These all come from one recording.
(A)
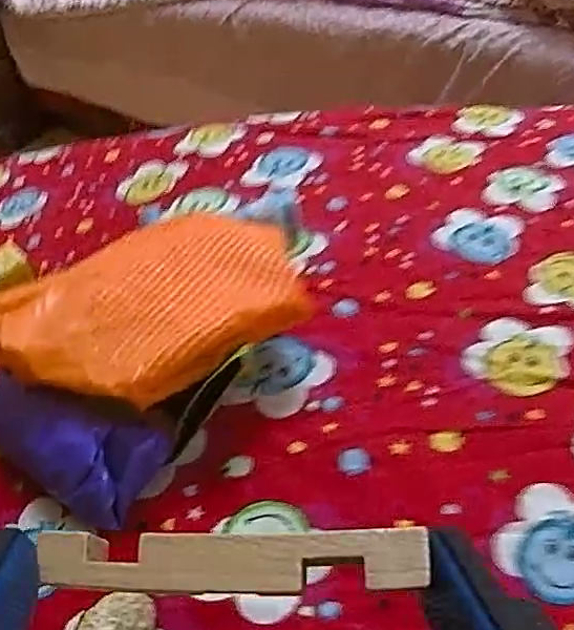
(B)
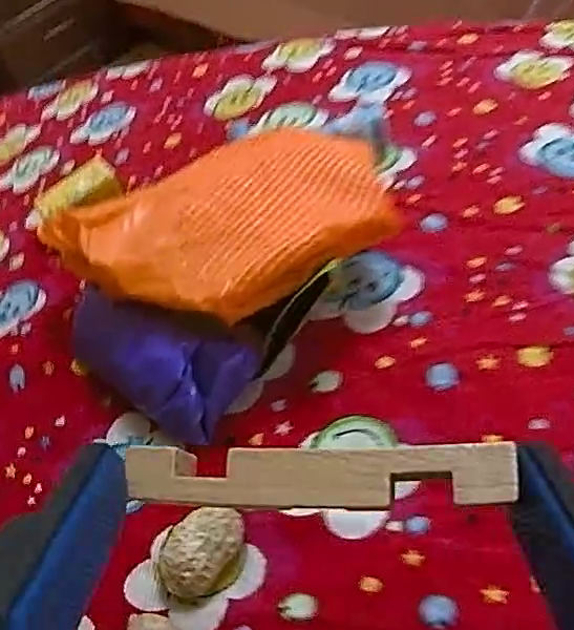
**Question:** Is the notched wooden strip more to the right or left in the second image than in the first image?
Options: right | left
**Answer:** right

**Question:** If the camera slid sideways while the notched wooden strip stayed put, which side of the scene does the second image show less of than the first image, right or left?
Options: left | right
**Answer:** right

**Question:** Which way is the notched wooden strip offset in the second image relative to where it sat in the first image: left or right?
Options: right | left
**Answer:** right

